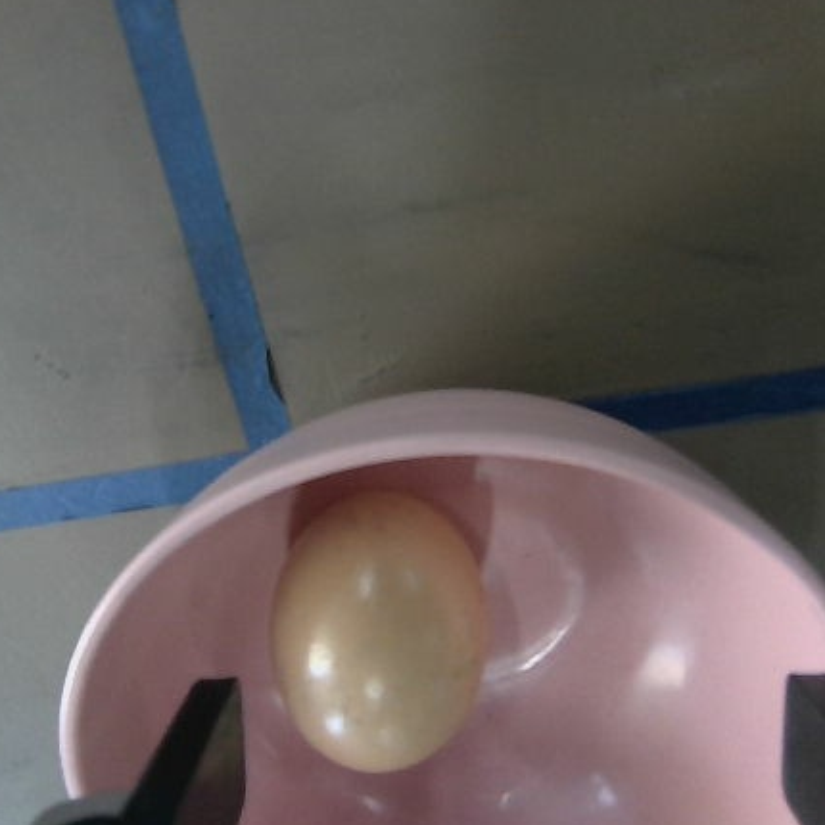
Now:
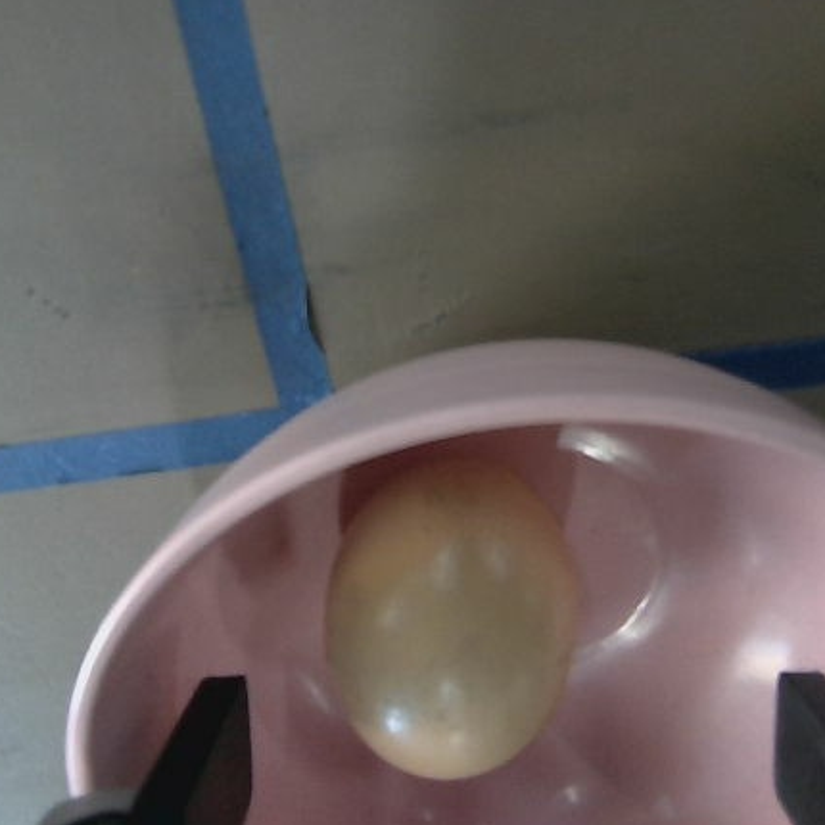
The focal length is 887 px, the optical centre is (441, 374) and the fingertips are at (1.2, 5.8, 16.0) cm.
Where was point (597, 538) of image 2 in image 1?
[520, 560]
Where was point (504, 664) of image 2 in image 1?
[421, 667]
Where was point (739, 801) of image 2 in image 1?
[655, 795]
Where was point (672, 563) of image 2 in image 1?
[585, 584]
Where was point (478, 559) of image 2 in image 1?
[399, 574]
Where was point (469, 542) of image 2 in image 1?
[390, 559]
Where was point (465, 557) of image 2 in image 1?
[386, 573]
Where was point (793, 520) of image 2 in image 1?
[675, 545]
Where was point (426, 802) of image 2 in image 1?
[368, 794]
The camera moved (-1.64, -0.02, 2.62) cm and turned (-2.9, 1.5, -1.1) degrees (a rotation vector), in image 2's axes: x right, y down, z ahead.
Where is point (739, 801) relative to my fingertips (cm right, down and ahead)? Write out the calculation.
Match in image 1: (655, 795)
Lens distortion: small
With the camera's turn undone = (655, 795) rotated by (2.9, -1.5, 1.1) degrees = (619, 743)
Disparity in x = 619 − 739 = -120 px
Pixels from centre = 619 − 441 = 178 px
Depth = (focal length × move right − pixels from centre × move ahead) / disparity = (887 × (-1.64) − 178 × 2.62) / (-120) = (-1454.68 − 466.36) / (-120) = -1921.04 / (-120) = 16.0 cm
Right of the camera = (x − centre x) × depth / focal length = (739 − 441) × 16.0 / 887 = 5.4 cm
Down from the camera = (y − centre y) × depth / focal length = (801 − 374) × 16.0 / 887 = 7.7 cm
From the fingertips = (right, down, depth) − fingertips = (5.4, 7.7, 16.0) − (1.2, 5.8, 16.0) = (4.2, 1.9, 0.0) cm
Between the fingers? no
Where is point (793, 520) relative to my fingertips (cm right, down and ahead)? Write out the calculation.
Match in image 1: (675, 545)
Lens distortion: small
With the camera's turn undone = (675, 545) rotated by (2.9, -1.5, 1.1) degrees = (646, 502)
Disparity in x = 646 − 793 = -147 px
Pixels from centre = 646 − 441 = 205 px
Depth = (focal length × move right − pixels from centre × move ahead) / disparity = (887 × (-1.64) − 205 × 2.62) / (-147) = (-1454.68 − 537.1) / (-147) = -1991.78 / (-147) = 13.5 cm
Right of the camera = (x − centre x) × depth / focal length = (793 − 441) × 13.5 / 887 = 5.4 cm
Down from the camera = (y − centre y) × depth / focal length = (520 − 374) × 13.5 / 887 = 2.2 cm
From the fingertips = (right, down, depth) − fingertips = (5.4, 2.2, 13.5) − (1.2, 5.8, 16.0) = (4.2, -3.6, -2.5) cm
Between the fingers? no
